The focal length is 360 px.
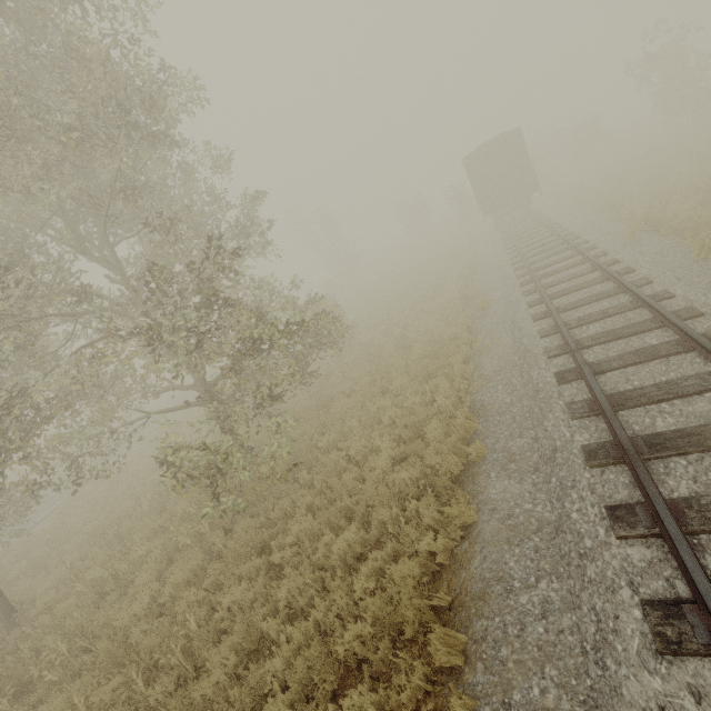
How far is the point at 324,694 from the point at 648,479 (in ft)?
14.6

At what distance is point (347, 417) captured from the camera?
993cm

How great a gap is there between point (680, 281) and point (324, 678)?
966cm

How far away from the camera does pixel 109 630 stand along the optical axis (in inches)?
271

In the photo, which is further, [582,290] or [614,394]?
[582,290]

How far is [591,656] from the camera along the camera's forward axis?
3109mm

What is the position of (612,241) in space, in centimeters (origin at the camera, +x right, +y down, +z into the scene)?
(842, -373, 1163)

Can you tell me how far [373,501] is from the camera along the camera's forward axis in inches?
260

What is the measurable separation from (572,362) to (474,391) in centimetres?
201

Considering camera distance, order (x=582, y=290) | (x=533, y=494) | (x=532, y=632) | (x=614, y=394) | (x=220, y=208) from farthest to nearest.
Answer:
(x=220, y=208)
(x=582, y=290)
(x=614, y=394)
(x=533, y=494)
(x=532, y=632)

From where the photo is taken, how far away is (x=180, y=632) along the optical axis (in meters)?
5.62

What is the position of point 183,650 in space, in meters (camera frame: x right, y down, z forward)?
(-2.64, 4.53, 5.46)

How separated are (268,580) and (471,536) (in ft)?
12.3

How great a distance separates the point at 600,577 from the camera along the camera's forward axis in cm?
351

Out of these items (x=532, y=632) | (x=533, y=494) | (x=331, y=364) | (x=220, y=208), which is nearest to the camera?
(x=532, y=632)

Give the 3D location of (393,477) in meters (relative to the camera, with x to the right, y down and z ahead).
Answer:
(0.72, 2.29, 6.69)

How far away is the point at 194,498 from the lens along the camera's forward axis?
1048cm

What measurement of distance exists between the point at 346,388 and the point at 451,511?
24.2ft

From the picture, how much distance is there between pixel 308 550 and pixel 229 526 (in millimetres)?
3207

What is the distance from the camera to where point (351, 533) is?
5.85 m

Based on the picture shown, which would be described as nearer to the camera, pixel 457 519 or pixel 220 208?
pixel 457 519

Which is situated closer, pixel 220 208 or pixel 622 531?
pixel 622 531
